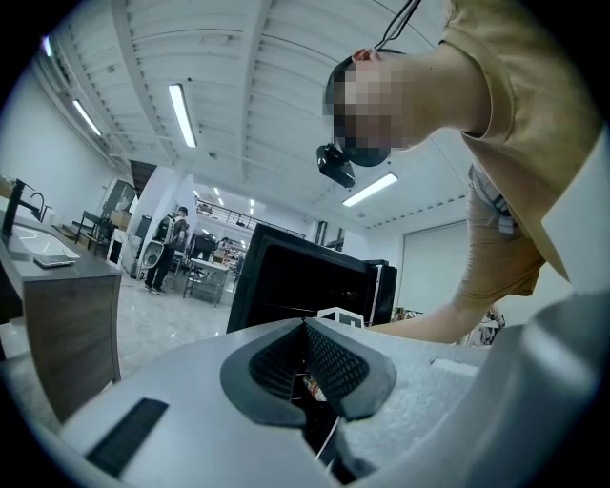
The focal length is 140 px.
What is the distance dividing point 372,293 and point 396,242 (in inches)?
142.68

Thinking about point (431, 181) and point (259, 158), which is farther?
point (259, 158)

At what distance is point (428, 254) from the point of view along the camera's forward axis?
268.2 cm

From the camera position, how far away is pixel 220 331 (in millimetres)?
1664

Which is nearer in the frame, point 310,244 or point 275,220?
point 310,244

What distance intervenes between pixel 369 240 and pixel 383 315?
13.772ft

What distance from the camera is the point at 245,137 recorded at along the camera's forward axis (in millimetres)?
1921

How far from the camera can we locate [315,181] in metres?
2.837

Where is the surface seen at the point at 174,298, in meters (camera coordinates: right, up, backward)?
(-2.256, -0.931, -1.934)

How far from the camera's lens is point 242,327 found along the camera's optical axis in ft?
0.812

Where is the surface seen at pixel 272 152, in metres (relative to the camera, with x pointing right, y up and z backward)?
(-0.569, 1.646, -2.252)

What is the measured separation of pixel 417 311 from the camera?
8.491 feet

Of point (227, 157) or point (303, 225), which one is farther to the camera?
point (303, 225)

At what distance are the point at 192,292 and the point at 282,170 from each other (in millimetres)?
3191

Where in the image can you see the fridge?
(295, 285)

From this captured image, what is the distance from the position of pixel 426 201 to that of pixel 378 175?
1.266 meters

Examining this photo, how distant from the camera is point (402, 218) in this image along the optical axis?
10.645ft

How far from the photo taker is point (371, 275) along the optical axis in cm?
41.7
